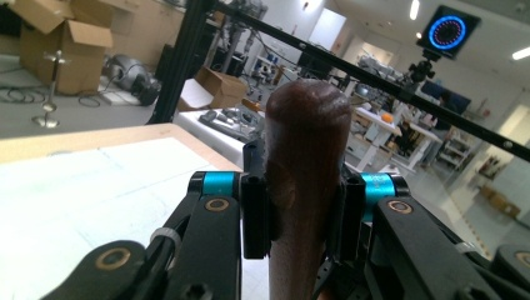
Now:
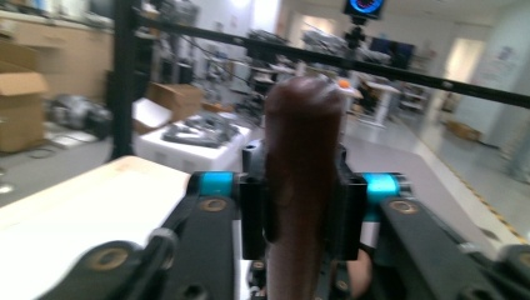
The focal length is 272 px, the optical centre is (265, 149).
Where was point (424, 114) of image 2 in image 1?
[460, 172]
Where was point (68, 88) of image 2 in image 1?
[128, 50]
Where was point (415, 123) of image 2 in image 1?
[448, 178]
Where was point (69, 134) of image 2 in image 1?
[118, 92]
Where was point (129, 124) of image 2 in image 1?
[176, 98]
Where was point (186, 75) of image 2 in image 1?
[236, 68]
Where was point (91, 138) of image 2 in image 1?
[136, 101]
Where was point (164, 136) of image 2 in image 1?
[200, 118]
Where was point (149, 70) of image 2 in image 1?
[205, 54]
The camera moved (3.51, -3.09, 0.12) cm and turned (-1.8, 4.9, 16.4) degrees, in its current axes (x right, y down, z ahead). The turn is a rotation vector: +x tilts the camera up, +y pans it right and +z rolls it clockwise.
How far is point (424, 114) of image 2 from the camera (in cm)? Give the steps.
Same point in image 1: (460, 172)
Lens distortion: small
Without the rotation = (460, 172) rotated by (1.8, -4.9, -16.4) degrees = (425, 113)
Disparity in x = 425 - 424 = 1 px, too small to triangulate
Depth ≈ 548.4 cm
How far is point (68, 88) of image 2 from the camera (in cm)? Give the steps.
Same point in image 1: (128, 50)
Lens distortion: small
Without the rotation = (128, 50) rotated by (1.8, -4.9, -16.4) degrees = (70, 84)
Disparity in y = 84 - 88 = -4 px, too small to triangulate
Depth ≈ 257.3 cm
